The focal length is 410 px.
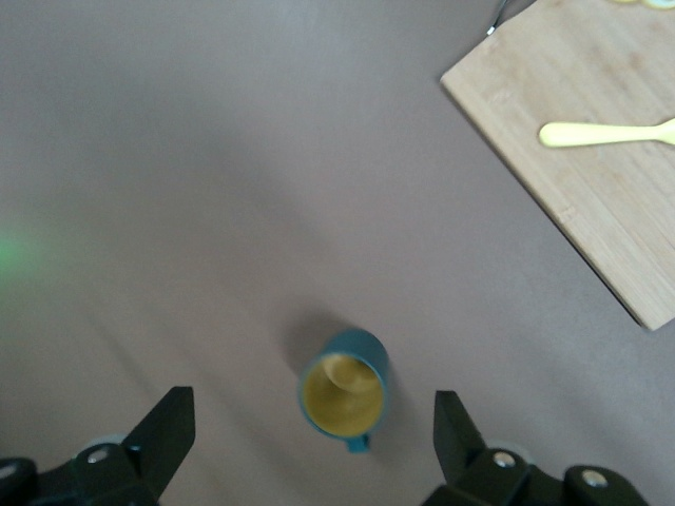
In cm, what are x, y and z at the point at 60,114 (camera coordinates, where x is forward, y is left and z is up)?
(49.9, 34.5, 17.6)

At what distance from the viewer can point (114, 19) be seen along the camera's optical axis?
47.7cm

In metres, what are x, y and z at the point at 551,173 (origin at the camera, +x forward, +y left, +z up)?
(0.403, -0.209, 0.083)

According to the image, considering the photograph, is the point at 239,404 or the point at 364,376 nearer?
the point at 364,376

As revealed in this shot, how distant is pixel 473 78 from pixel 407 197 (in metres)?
0.134

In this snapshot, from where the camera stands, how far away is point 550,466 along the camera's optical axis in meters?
0.438

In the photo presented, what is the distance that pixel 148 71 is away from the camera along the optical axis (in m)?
0.475

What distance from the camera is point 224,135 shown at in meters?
0.467

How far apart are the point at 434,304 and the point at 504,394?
0.407 ft

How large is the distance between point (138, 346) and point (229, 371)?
0.123 meters

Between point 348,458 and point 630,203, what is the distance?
15.91 inches

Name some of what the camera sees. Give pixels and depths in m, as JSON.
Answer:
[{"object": "board", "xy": [590, 159], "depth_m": 0.396}, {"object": "cup", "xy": [344, 392], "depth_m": 0.455}]

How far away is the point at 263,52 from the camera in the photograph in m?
0.451

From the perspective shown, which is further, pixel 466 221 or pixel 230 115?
pixel 230 115

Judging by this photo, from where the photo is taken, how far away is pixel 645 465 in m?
0.422

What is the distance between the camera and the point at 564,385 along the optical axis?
16.87 inches

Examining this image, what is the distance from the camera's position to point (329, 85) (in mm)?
443

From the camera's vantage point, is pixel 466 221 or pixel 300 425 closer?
pixel 466 221
